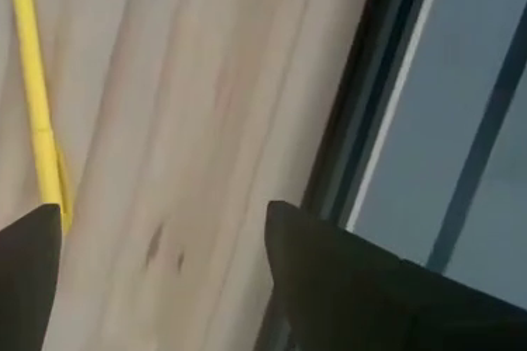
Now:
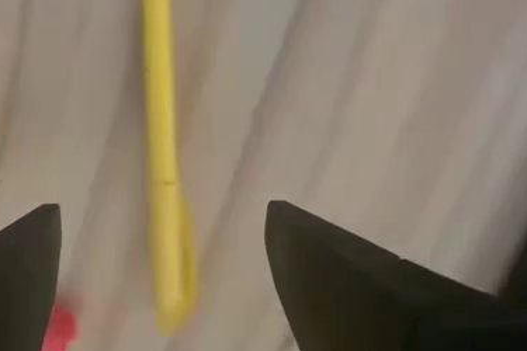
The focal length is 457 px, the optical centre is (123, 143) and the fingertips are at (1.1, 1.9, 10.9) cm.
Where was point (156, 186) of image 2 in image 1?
[36, 132]
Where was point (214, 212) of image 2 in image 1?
[83, 153]
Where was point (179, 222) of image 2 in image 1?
[54, 159]
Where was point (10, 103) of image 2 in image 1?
out of view
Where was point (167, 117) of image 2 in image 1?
[39, 84]
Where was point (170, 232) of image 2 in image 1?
[48, 166]
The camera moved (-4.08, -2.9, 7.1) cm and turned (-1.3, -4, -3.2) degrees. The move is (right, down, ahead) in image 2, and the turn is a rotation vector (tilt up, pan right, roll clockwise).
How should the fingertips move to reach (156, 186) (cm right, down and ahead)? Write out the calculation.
In image 1: (36, 132)
Lens distortion: small
Without the rotation = (36, 132) rotated by (1.3, 4, 3.2) degrees = (70, 118)
Disparity in x = 70 - 156 = -86 px
Pixels from centre = 70 - 123 = -53 px
Depth = (focal length × move right - pixels from centre × move ahead) / disparity = (457 × (-4.08) - (-53) × 7.1) / (-86) = (-1864.56 - (-376.3)) / (-86) = -1488.26 / (-86) = 17.3 cm
Right of the camera = (x - centre x) × depth / focal length = (156 - 123) × 17.3 / 457 = 1.2 cm
Down from the camera = (y - centre y) × depth / focal length = (186 - 143) × 17.3 / 457 = 1.6 cm
From the fingertips = (right, down, depth) - fingertips = (1.2, 1.6, 17.3) - (1.1, 1.9, 10.9) = (0.1, -0.3, 6.4) cm
Between the fingers? no
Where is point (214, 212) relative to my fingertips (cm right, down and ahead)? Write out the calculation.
In image 1: (83, 153)
Lens distortion: small
Without the rotation = (83, 153) rotated by (1.3, 4, 3.2) degrees = (115, 141)
Disparity in x = 115 - 214 = -99 px
Pixels from centre = 115 - 123 = -8 px
Depth = (focal length × move right - pixels from centre × move ahead) / disparity = (457 × (-4.08) - (-8) × 7.1) / (-99) = (-1864.56 - (-56.8)) / (-99) = -1807.76 / (-99) = 18.3 cm
Right of the camera = (x - centre x) × depth / focal length = (214 - 123) × 18.3 / 457 = 3.6 cm
Down from the camera = (y - centre y) × depth / focal length = (212 - 143) × 18.3 / 457 = 2.8 cm
From the fingertips = (right, down, depth) - fingertips = (3.6, 2.8, 18.3) - (1.1, 1.9, 10.9) = (2.5, 0.9, 7.4) cm
Between the fingers? no
